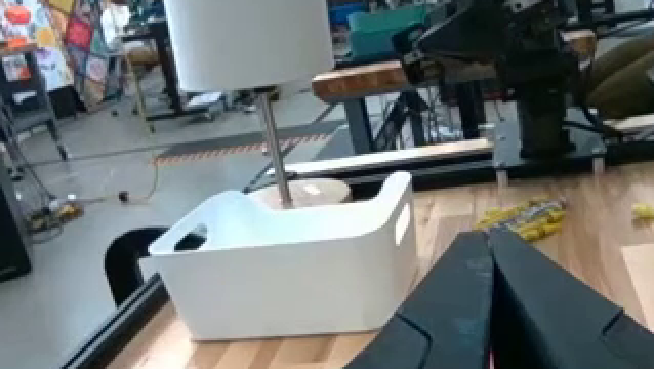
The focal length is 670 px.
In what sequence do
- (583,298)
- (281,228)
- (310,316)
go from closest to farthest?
(583,298) < (310,316) < (281,228)

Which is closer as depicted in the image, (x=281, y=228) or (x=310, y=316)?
(x=310, y=316)

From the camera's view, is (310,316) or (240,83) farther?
(240,83)

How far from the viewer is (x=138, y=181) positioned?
4742 mm

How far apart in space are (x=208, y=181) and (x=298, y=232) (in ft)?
12.374

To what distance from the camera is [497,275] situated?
0.282 feet

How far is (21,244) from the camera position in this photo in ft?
11.645

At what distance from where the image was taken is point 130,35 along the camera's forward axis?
213.08 inches

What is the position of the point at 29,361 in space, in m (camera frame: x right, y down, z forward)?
(-1.060, 0.639, 2.632)

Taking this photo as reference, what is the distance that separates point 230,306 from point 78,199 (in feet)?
14.168

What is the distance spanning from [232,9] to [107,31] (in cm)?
528.9

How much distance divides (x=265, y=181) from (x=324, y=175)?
7.6 cm

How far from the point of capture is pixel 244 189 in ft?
2.799

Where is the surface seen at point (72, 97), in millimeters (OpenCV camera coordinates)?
(-1978, -701, 5589)

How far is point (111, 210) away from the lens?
430.0cm

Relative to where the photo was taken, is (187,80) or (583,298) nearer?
(583,298)

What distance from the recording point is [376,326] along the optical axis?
1.666 feet

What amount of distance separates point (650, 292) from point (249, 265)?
295 mm

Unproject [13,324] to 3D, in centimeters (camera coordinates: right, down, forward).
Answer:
(-127.9, 57.7, 300.7)

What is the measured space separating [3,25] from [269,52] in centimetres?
533.9

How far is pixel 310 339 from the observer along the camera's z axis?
517 millimetres

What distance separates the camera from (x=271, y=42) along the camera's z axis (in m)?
0.633

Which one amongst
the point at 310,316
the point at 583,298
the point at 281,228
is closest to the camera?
the point at 583,298
